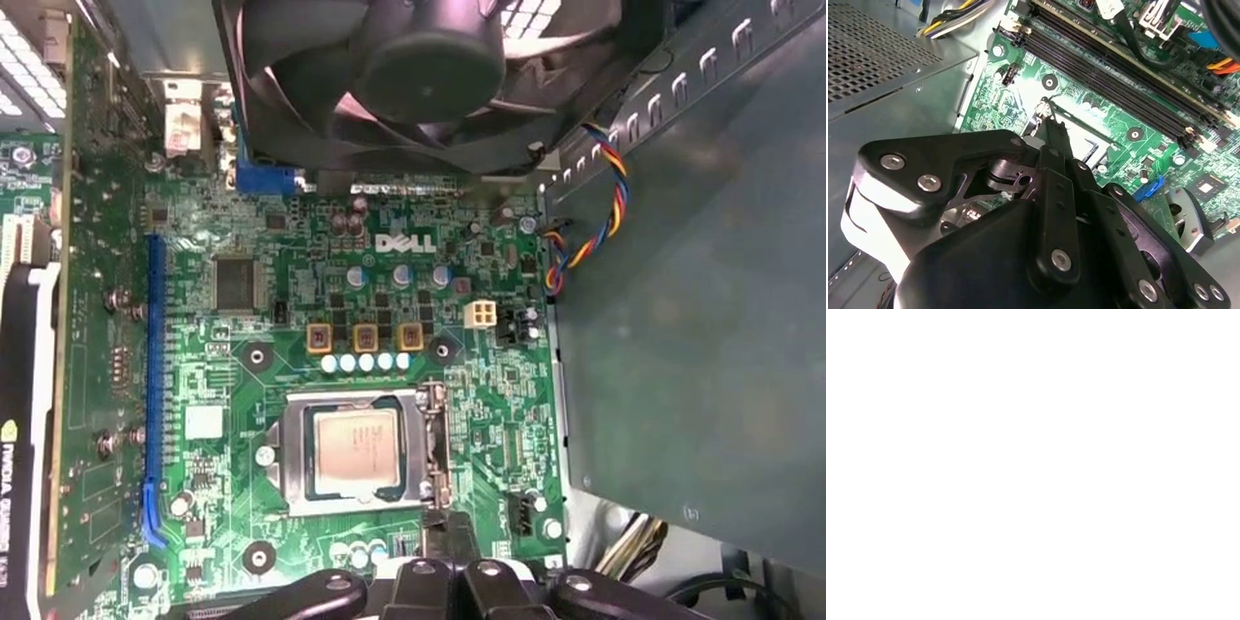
When pixel column 656, row 525 and the black fan at pixel column 426, row 63 are compared by camera distance, the farther is pixel column 656, row 525.
When the metal-framed socket at pixel column 294, row 498 and pixel column 131, row 47 are compared by camera distance, the farther is the metal-framed socket at pixel column 294, row 498.
When pixel column 145, row 303 and pixel column 799, row 468 are compared by camera distance, the farther is pixel column 145, row 303.
When pixel column 389, row 193 and pixel column 436, row 121 are compared by camera distance, the farther is pixel column 389, row 193.
The distance from the camera to the cpu at pixel column 357, row 451 is 19.8 cm.
In the real scene, pixel column 131, row 47 and the metal-framed socket at pixel column 294, row 498 are separated by 16.1 cm, point to point.
Going straight from the black fan at pixel column 426, row 63 to the cpu at pixel column 357, row 451 covers 14.0 cm.
distance from pixel column 145, row 303 to pixel column 226, row 389 is roughly 4.4 cm
